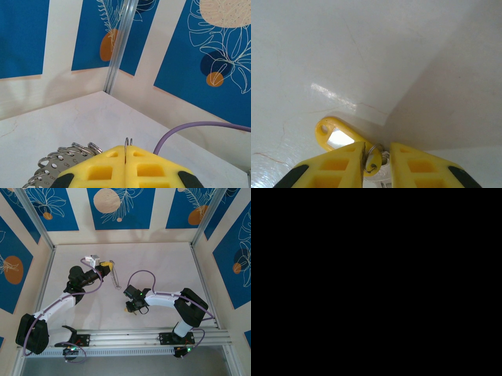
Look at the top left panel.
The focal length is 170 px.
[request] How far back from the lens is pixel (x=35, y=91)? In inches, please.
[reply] 22.6 in.
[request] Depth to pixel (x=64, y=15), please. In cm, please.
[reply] 53.8 cm.
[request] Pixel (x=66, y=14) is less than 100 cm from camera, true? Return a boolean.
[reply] True
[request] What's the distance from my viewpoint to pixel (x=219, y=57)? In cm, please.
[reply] 64.1 cm.
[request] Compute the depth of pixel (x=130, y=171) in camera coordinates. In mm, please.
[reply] 65 mm.
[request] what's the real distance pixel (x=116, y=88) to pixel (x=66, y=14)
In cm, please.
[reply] 46.9 cm.
